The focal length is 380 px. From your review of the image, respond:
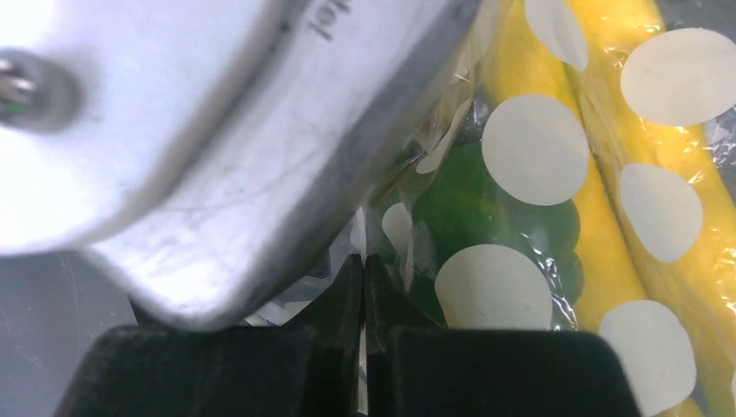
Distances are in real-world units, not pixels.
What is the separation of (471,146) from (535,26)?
4.1 cm

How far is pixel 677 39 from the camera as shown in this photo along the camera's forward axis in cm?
10.9

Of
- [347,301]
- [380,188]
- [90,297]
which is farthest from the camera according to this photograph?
[90,297]

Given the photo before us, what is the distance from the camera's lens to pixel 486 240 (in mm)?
104

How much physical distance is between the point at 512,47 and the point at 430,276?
2.81 inches

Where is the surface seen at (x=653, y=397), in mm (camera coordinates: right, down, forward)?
(75, 49, 98)

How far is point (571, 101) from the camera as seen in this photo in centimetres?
10.8

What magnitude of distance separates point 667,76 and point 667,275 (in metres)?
0.058

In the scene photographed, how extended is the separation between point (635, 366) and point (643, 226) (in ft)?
0.125

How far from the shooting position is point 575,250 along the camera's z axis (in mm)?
102

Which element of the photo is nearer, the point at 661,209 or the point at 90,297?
the point at 661,209

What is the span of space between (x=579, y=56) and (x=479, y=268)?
70mm

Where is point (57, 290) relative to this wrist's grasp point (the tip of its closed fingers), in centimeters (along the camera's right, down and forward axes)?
(-29.4, 5.8, 21.1)

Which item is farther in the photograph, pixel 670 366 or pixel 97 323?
pixel 97 323

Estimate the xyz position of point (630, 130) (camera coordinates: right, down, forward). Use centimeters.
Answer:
(7.6, -2.4, 10.8)

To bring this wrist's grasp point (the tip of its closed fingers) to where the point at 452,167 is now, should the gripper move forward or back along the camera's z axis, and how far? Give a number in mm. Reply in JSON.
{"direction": "back", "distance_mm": 40}

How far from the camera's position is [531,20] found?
0.110 metres

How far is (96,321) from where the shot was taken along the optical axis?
1.150ft

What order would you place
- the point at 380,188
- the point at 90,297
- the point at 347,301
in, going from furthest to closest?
1. the point at 90,297
2. the point at 380,188
3. the point at 347,301

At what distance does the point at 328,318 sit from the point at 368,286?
2.6cm

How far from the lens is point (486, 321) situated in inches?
3.98

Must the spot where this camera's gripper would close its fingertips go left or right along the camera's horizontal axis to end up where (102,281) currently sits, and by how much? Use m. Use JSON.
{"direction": "left", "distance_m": 0.229}

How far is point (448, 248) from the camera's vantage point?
0.108 metres

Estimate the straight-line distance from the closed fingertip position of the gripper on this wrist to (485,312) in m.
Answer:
0.063

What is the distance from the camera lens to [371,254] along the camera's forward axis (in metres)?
0.128

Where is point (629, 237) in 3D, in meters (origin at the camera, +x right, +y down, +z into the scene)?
(0.073, 0.007, 0.105)
